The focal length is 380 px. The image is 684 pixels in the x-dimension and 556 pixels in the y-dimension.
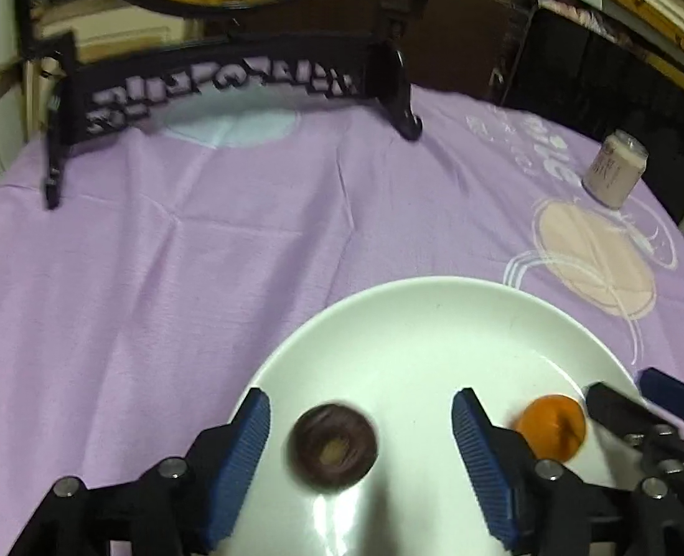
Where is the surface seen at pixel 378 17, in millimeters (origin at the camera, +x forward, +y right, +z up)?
(340, 36, 279)

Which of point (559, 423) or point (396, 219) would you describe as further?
point (396, 219)

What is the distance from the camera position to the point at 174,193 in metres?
0.285

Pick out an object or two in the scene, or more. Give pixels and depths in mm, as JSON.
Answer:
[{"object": "small pale jar", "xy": [616, 169], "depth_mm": 364}, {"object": "round painted screen", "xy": [235, 82], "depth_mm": 342}, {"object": "dark purple round fruit", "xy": [333, 452], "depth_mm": 152}, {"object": "white plate", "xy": [422, 337], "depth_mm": 211}, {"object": "mandarin", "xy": [551, 428], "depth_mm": 161}]

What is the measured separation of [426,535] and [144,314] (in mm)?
195

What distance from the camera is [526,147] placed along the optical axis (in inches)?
17.68

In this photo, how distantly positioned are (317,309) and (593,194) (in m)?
0.400

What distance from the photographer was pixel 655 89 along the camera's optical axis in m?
0.792

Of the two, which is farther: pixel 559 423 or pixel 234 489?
pixel 559 423

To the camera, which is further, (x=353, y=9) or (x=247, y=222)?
(x=353, y=9)

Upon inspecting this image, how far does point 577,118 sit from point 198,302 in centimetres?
117.3

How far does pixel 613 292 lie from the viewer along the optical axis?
28.9cm

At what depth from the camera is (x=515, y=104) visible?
0.937 metres

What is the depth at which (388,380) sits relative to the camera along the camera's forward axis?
0.197 meters

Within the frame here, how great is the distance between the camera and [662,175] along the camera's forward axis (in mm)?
996

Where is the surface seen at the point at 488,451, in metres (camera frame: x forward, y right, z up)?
(0.084, 0.037, -0.044)

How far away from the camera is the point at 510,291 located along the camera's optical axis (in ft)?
0.715

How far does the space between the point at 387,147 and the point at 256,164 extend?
137mm
